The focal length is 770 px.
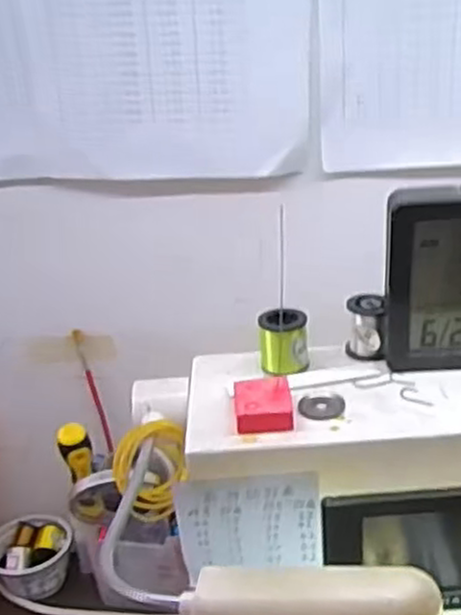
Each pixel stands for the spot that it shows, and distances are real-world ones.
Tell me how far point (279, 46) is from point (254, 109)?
0.048 meters

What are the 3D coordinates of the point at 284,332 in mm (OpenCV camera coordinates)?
(30, 14, 431)

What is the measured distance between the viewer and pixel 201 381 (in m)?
0.437

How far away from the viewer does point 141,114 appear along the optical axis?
61.7 centimetres

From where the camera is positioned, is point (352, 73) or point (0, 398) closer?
point (352, 73)

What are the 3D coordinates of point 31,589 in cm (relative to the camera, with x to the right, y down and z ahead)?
(-20.2, 28.5, 76.0)

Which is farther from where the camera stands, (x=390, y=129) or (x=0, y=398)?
(x=0, y=398)

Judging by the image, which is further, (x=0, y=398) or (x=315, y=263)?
(x=0, y=398)

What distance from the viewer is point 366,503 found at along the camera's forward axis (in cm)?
38.7

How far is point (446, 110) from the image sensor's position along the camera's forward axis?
0.620 m

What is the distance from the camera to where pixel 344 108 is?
0.622 meters

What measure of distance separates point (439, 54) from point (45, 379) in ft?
1.493

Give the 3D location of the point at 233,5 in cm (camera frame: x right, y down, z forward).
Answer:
(0.3, -21.6, 59.3)

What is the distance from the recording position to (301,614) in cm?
25.0

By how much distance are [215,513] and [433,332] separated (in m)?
0.152

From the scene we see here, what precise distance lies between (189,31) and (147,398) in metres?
0.301

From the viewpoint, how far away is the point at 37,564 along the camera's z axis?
764mm

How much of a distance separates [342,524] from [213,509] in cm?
6.8

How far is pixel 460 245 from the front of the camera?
1.283 feet

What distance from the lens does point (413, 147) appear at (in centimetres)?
63.4

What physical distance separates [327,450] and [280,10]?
0.354 metres
